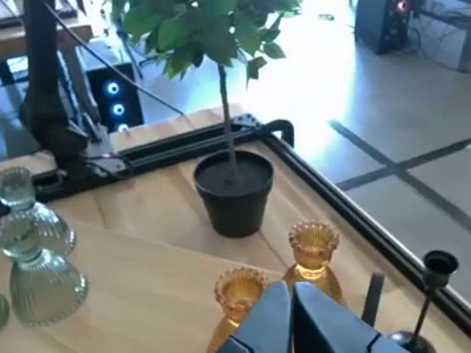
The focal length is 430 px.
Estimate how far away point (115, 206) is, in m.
0.751
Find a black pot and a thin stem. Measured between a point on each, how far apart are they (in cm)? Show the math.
Black pot: at (235, 195), depth ≈ 60.4 cm
Thin stem: at (226, 104), depth ≈ 57.8 cm
Offset in the image plane ≈ 12.0 cm
Depth offset = 60.4 - 57.8 = 2.6 cm
Straight-line distance = √(offset in the image plane² + depth offset²) = √(12.0² + 2.6²) = 12.3 cm
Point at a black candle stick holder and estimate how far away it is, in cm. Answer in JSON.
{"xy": [439, 261], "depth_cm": 40.6}
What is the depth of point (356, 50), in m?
3.548
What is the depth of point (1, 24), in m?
1.477
